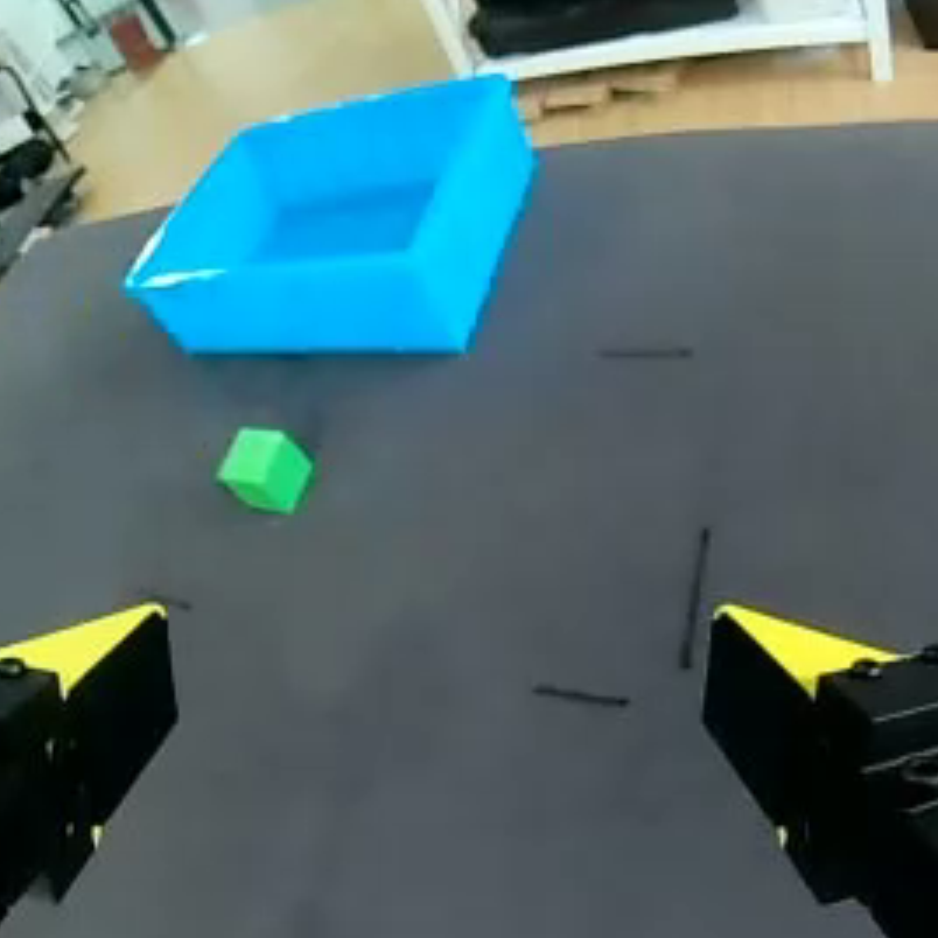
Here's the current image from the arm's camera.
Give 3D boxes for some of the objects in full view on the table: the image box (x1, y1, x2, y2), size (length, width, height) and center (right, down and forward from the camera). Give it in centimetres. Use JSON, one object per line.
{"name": "green cube", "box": [217, 427, 315, 514], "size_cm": [3.5, 3.3, 2.7], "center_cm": [-10.1, 0.6, 36.8]}

